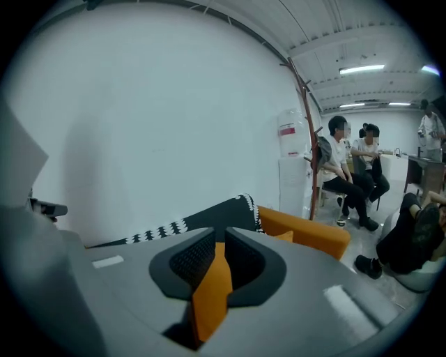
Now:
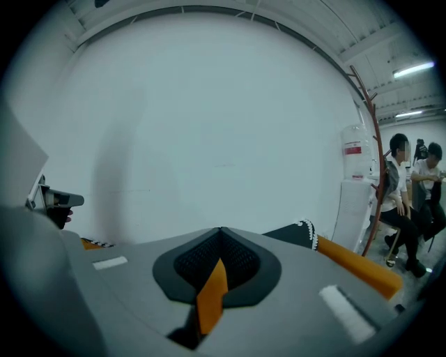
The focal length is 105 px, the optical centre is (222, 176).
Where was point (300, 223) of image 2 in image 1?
[238, 197]
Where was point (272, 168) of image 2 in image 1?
[201, 150]
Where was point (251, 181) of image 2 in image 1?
[182, 163]
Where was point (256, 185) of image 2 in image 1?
[188, 166]
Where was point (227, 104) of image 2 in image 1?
[157, 96]
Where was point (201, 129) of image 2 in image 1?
[132, 120]
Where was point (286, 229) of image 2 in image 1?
[226, 203]
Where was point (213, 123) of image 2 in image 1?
[143, 114]
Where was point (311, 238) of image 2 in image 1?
[252, 209]
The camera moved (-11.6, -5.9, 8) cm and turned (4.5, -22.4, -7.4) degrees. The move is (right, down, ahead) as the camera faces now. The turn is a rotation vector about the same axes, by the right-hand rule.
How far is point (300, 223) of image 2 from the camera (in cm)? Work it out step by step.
Match in image 1: (238, 197)
Lens distortion: too large to triangulate
Estimated depth ~ 50.9 cm
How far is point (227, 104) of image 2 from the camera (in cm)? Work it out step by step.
Match in image 1: (157, 96)
Lens distortion: too large to triangulate
Estimated depth ~ 43.2 cm
